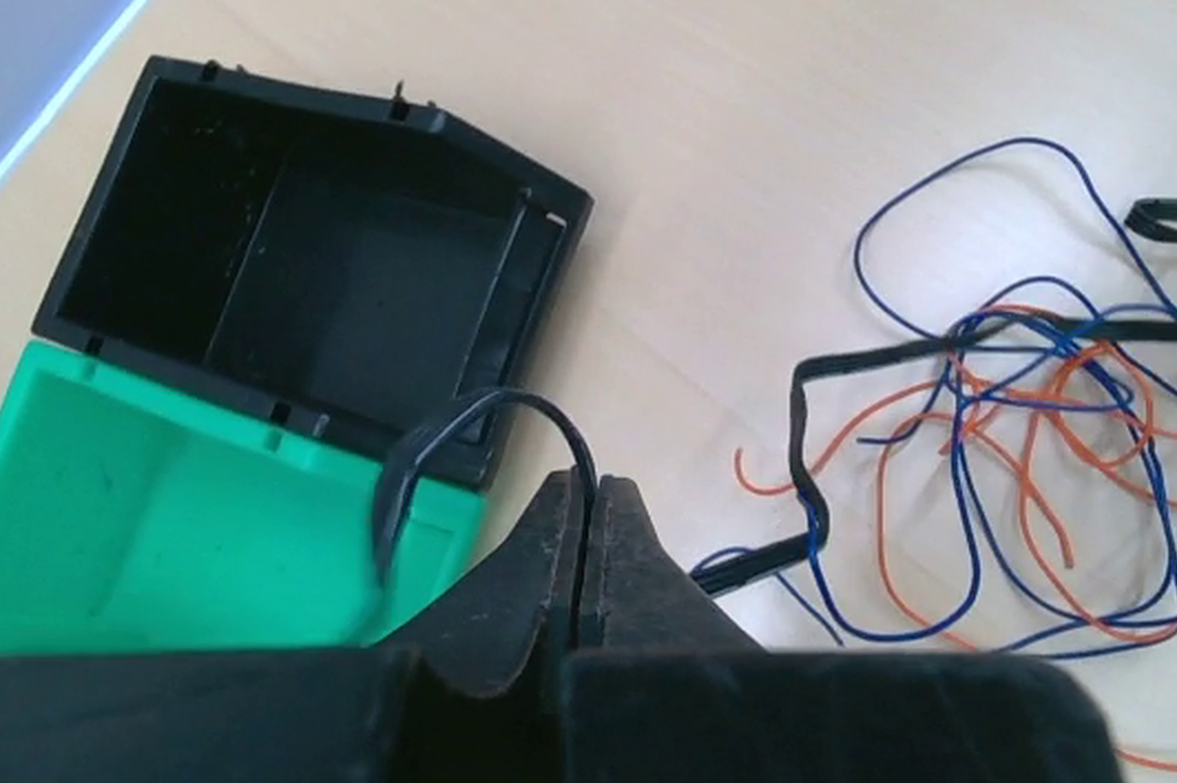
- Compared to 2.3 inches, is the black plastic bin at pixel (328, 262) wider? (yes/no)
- Yes.
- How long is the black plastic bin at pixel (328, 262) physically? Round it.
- Approx. 7 inches.
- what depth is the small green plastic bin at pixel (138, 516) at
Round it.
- Approx. 15 inches.
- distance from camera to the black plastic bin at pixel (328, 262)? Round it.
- Approx. 15 inches.
